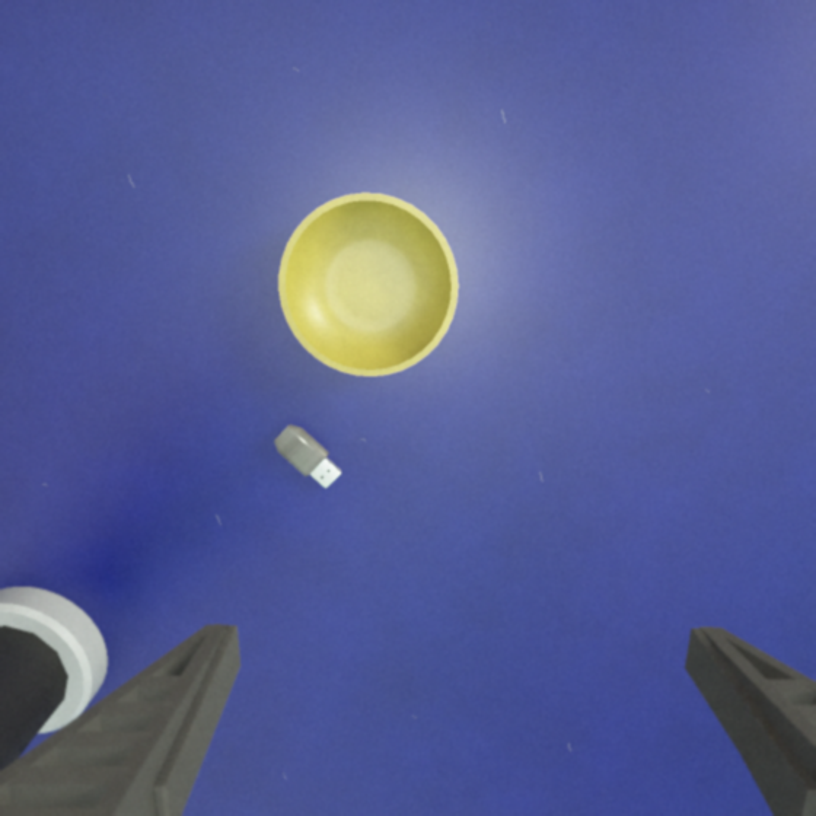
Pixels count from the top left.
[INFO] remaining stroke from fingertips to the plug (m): 0.206
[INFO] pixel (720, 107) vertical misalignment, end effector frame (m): up by 0.128
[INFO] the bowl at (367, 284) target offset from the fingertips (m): left by 0.030, then up by 0.047, then forward by 0.211
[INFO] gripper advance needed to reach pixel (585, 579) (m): 0.208
